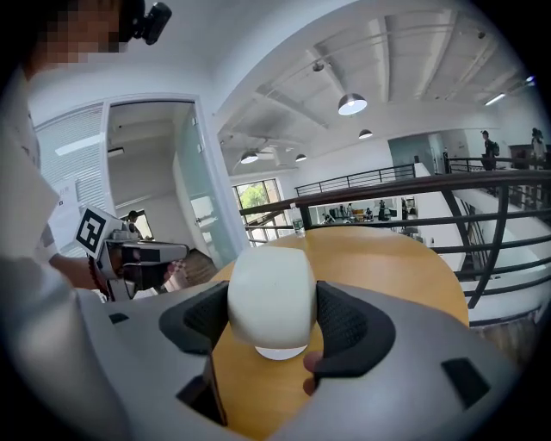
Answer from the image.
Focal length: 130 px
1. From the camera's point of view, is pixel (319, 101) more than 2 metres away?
Yes.
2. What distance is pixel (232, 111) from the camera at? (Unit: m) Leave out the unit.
1.23
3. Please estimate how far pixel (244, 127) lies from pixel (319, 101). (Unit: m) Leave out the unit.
2.60
